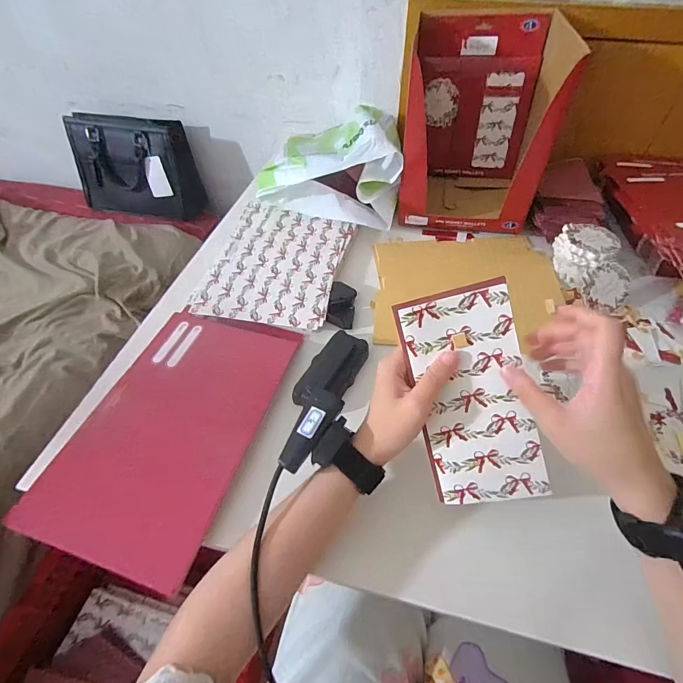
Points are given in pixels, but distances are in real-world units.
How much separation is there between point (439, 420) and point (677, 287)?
468 millimetres

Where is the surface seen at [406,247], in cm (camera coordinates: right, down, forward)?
(10.6, -15.1, 58.0)

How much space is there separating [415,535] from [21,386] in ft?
1.944

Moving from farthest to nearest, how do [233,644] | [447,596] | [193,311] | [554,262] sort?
1. [554,262]
2. [193,311]
3. [447,596]
4. [233,644]

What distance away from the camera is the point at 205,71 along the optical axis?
0.756 meters

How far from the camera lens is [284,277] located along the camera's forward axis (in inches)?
20.52

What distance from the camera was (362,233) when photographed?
60.4 centimetres

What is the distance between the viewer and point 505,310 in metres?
0.283

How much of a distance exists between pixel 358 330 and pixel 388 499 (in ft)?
0.679

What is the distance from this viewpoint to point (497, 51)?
577mm

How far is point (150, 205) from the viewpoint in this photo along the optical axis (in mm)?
870

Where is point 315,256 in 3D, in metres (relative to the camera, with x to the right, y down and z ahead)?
(-0.037, -0.128, 0.545)

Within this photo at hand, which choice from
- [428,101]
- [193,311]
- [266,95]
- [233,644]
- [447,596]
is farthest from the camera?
[266,95]

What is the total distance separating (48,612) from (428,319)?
760 millimetres

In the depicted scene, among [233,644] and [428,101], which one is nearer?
[233,644]

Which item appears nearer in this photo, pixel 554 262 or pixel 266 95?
pixel 554 262

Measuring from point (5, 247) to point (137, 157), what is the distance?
1.063 ft

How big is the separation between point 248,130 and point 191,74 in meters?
0.150

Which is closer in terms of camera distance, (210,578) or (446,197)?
(210,578)

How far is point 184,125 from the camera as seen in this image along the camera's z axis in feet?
2.717

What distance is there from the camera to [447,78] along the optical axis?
1.961 feet

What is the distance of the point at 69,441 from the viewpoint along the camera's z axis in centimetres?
38.6

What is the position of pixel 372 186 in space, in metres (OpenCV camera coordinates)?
(0.050, -0.244, 0.568)
